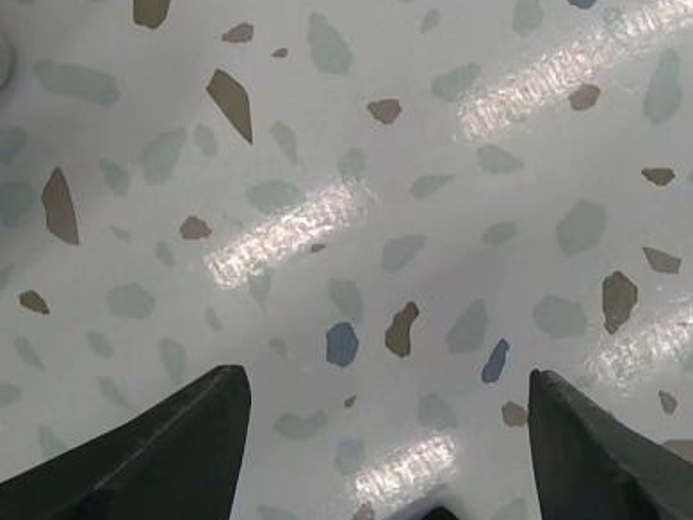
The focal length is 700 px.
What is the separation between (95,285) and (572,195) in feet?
0.564

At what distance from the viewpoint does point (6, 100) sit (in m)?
0.261

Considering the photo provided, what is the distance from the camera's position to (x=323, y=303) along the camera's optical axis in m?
0.246

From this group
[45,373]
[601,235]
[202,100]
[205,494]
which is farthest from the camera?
[45,373]

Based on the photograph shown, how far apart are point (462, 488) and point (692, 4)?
180 mm

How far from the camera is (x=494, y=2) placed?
22.4 cm

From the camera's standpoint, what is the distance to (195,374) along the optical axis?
25.8 cm

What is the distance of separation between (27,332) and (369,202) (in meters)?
0.137

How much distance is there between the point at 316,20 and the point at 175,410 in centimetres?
16.0

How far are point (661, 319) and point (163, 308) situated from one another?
0.572 ft

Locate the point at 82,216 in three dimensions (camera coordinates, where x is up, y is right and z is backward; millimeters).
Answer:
(16, -93, -260)

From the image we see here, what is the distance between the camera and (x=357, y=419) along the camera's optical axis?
247 mm

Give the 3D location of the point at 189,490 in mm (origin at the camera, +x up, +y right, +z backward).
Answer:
(-36, -24, -112)

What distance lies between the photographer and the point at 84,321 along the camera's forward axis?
0.865ft

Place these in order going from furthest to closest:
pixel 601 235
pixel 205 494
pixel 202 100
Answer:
pixel 202 100 > pixel 601 235 > pixel 205 494

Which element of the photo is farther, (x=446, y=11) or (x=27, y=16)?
(x=27, y=16)

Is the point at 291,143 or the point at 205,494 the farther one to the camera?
the point at 291,143

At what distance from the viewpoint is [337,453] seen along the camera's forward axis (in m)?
0.250

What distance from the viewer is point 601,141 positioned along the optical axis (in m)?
0.221

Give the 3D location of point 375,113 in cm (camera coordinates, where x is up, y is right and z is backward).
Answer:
(4.9, 1.0, -23.5)

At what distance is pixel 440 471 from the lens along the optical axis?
24.3 cm

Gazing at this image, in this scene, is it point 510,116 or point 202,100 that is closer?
point 510,116

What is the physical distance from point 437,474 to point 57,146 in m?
0.178
